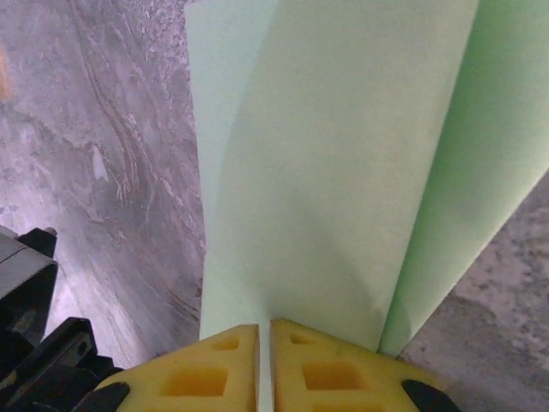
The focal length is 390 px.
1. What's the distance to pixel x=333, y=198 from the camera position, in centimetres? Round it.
around 7 cm
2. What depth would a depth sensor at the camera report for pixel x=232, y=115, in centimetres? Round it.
around 9 cm
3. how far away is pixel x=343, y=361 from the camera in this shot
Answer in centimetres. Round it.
around 7 cm
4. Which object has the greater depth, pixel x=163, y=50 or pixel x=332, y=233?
pixel x=163, y=50
